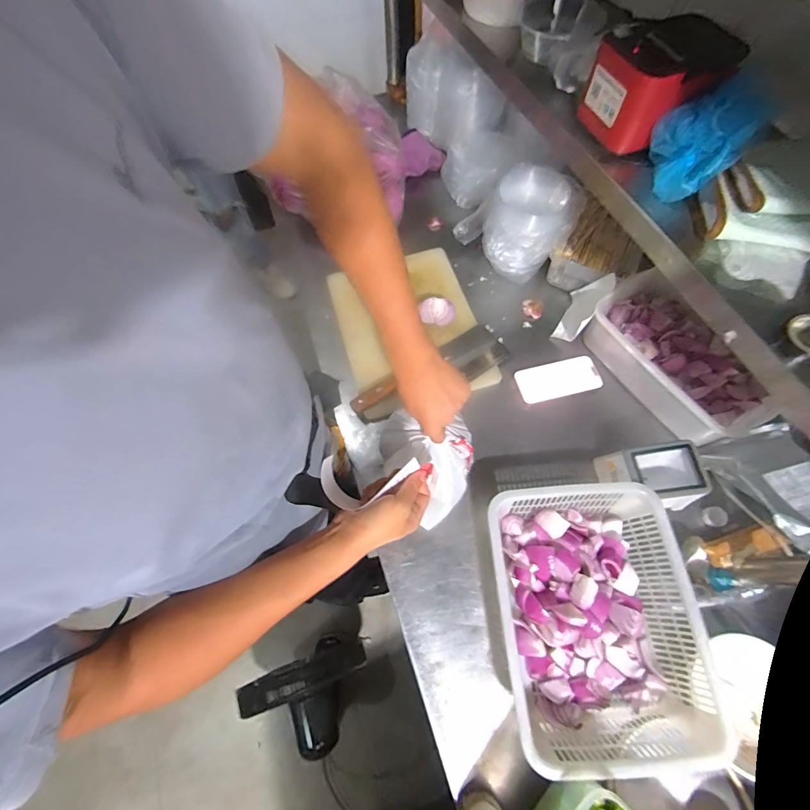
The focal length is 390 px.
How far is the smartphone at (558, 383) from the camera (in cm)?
77.0
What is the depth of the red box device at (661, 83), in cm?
53.3
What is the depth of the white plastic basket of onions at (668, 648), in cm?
55.4
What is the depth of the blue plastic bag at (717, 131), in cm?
49.7
